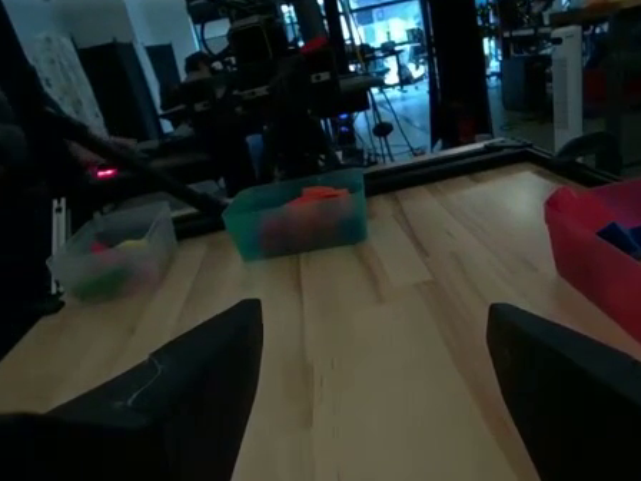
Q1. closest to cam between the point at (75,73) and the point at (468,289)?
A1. The point at (468,289).

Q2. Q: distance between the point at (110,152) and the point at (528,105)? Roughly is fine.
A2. 481 cm.

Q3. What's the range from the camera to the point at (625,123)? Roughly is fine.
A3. 295 cm.

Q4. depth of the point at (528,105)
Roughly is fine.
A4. 466 cm.

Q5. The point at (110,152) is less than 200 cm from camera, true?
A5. Yes.

